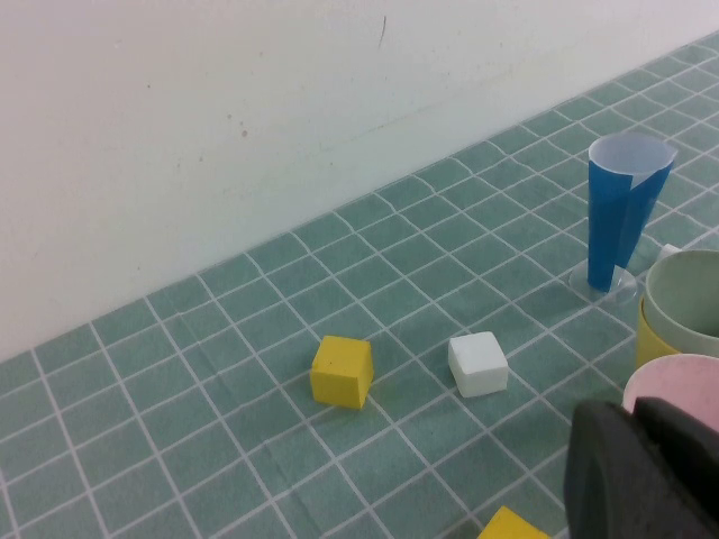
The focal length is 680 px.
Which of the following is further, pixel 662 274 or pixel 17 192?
pixel 17 192

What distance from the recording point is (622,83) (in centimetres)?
85.1

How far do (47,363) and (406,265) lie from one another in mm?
313

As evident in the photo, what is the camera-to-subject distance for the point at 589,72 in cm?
82.7

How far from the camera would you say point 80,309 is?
589mm

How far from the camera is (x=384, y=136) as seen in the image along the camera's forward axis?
2.264ft

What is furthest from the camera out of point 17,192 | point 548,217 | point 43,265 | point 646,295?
point 548,217

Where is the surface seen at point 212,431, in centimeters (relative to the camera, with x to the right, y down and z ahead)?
(-10.8, 11.1, 49.3)

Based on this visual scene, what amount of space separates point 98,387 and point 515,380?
0.320m

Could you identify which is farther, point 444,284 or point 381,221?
point 381,221

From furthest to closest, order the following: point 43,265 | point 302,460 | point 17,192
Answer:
point 43,265
point 17,192
point 302,460

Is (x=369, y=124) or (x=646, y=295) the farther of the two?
(x=369, y=124)

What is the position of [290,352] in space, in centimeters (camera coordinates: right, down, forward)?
(-5.8, 5.9, 54.8)

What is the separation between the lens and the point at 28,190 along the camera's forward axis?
1.682 ft

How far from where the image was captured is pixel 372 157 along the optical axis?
69.5cm

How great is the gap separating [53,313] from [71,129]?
6.37 inches

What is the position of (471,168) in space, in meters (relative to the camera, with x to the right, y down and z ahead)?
(0.116, -0.118, 0.733)

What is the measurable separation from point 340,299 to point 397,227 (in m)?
0.113

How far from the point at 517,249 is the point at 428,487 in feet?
0.856

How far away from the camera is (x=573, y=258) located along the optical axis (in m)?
0.605

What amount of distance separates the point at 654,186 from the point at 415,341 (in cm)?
20.9

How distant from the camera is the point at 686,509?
0.080 metres

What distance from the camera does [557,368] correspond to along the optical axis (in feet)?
1.669
